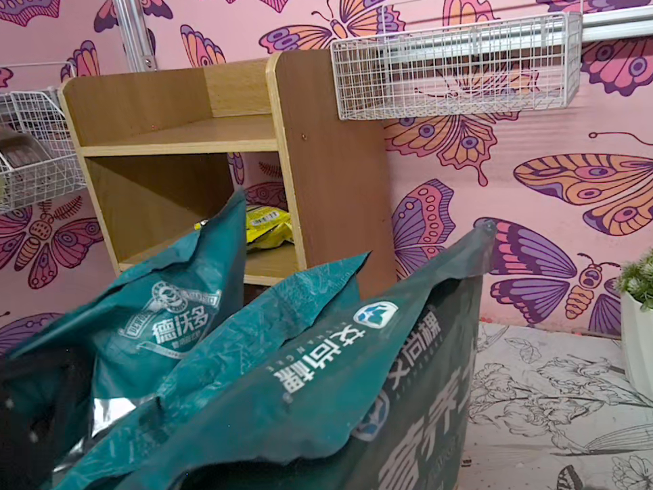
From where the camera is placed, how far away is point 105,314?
291mm

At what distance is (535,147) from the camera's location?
62.9cm

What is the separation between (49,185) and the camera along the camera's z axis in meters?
0.68

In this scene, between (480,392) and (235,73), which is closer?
(480,392)

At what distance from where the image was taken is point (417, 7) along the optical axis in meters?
0.66

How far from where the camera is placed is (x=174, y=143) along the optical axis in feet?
1.84

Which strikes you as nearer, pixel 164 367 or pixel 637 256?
pixel 164 367

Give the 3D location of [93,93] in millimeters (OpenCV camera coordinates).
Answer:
(-292, -180, 641)

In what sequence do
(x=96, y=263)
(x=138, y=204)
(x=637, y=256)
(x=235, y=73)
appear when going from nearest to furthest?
(x=637, y=256)
(x=138, y=204)
(x=235, y=73)
(x=96, y=263)

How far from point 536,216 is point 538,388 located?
24.2cm

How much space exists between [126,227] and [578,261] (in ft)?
2.16

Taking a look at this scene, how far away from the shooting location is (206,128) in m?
0.67

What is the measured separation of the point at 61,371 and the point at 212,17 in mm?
729

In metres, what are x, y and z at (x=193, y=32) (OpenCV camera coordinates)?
(-0.232, -0.358, 0.882)

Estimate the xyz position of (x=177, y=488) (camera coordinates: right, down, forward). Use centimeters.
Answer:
(-2.6, 4.1, 8.6)

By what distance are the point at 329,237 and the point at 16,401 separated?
0.37 m

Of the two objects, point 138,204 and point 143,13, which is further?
point 143,13

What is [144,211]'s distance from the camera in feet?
2.34

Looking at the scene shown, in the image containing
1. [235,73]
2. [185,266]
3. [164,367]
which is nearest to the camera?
[164,367]

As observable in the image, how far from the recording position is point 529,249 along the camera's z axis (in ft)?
2.22

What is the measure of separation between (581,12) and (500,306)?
416 millimetres

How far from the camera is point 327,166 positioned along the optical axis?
555mm

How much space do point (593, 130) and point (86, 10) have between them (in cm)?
86.8
